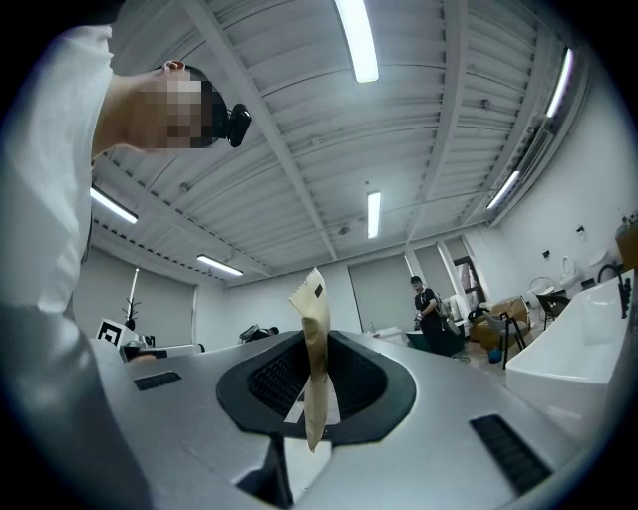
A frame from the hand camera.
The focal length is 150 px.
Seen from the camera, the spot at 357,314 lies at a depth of 3.41 metres.
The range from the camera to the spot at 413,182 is 2.06 metres.
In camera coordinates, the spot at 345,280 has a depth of 3.77 metres.
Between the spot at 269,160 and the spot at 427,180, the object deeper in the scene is the spot at 427,180.
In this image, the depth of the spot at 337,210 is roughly 2.46 metres.
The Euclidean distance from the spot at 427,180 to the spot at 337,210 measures 1.54 metres.
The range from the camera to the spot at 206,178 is 1.48 metres.
